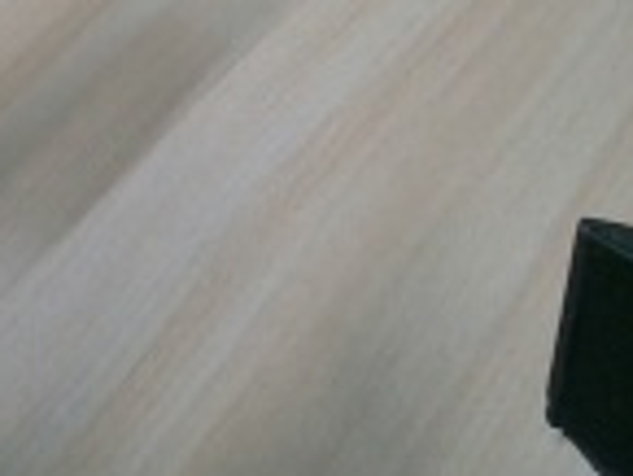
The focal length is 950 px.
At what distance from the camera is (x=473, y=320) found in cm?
15.4

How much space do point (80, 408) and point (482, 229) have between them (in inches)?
2.77

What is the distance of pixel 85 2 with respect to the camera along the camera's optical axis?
0.17 m

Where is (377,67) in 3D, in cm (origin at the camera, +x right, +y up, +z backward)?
(1.0, 3.0, -17.1)

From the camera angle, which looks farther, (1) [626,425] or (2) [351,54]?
(2) [351,54]

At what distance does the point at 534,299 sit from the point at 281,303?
0.130 feet

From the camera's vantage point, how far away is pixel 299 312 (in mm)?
148

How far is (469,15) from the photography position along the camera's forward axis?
0.18 metres

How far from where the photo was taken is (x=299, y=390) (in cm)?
14.3

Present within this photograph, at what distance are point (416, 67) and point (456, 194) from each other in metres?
0.03

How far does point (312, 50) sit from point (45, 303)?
66 mm

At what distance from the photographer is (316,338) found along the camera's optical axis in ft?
0.48

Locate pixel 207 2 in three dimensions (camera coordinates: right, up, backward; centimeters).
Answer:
(-2.0, 4.3, -17.0)

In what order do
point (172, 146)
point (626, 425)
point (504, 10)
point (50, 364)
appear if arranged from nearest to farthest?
point (626, 425) < point (50, 364) < point (172, 146) < point (504, 10)

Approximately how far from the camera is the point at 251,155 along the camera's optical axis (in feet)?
0.52

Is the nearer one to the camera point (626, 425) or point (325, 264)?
point (626, 425)

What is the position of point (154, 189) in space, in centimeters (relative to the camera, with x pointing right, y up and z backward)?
(-2.6, 0.8, -15.2)

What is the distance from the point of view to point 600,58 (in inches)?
7.14

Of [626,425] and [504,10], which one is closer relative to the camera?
[626,425]

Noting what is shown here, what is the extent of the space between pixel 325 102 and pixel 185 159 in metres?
0.03

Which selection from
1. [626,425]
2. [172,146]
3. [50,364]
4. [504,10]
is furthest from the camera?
[504,10]

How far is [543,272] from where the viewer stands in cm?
16.0

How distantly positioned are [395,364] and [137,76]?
0.06 meters
